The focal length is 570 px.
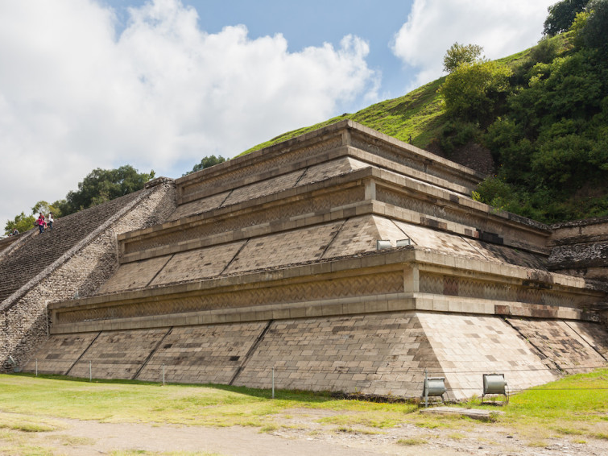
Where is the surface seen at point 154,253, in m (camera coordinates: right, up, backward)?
(-5.87, -0.99, -21.78)

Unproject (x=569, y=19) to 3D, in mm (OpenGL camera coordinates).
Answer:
(20089, 15848, -45318)

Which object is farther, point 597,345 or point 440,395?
point 597,345

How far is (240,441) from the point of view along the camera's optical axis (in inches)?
280

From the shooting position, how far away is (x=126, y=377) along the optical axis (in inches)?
598

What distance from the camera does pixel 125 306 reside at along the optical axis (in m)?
18.3

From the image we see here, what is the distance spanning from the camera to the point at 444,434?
24.6 ft

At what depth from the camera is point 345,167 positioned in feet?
61.4

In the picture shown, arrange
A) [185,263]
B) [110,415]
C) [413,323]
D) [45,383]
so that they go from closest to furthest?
1. [110,415]
2. [413,323]
3. [45,383]
4. [185,263]

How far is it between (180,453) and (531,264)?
15838 mm

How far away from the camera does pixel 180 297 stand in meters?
16.6

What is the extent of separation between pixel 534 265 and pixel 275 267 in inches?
377

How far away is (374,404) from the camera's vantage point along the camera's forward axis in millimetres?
9836

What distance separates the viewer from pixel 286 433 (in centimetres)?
766

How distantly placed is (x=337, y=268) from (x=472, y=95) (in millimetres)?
20361

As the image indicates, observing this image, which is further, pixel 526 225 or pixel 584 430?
pixel 526 225

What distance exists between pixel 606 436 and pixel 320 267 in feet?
22.5

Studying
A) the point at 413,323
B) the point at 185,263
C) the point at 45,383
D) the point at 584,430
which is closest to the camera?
the point at 584,430

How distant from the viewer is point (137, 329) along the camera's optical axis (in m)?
17.3

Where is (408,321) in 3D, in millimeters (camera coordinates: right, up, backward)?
(2050, -1842, -11487)

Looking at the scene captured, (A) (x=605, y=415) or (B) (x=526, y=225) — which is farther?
(B) (x=526, y=225)

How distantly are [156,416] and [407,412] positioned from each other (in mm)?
4047

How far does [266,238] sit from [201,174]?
8728 mm
